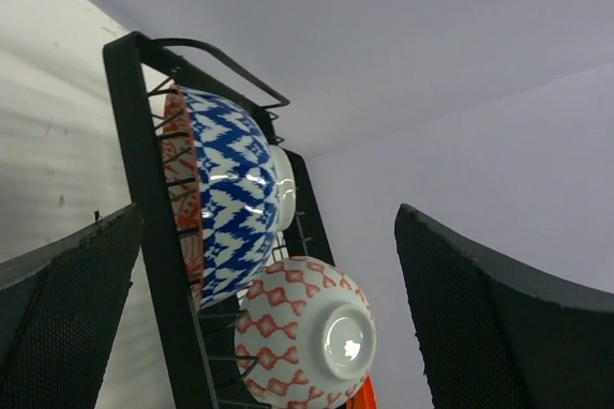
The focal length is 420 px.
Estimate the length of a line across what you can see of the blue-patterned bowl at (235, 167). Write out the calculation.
Real size ≈ 9.1 cm
Edge pixels: (223, 97), (243, 288)
Size in pixels = √((243 − 223)² + (288 − 97)²) = 192 px
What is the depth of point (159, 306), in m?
0.179
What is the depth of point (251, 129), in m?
0.194
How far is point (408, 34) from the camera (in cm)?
60.5
